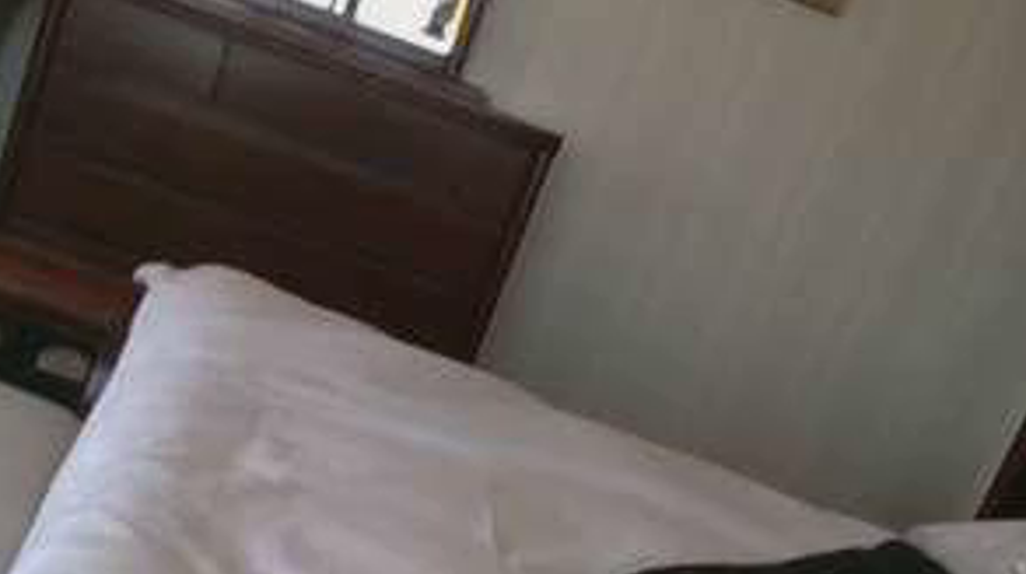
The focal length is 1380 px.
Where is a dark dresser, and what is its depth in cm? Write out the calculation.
Pixel: (190, 127)
Opposite edges: (24, 84), (516, 247)
Span in the image = sqrt((516 - 24)^2 + (247 - 84)^2) = 518 px
True span: about 113.0 cm
Distance from the camera = focal length * true span / span in the image = 1380 * 113.0 / 518 = 301.0 cm
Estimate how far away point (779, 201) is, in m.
3.583
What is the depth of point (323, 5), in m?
3.369
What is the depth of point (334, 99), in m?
3.001
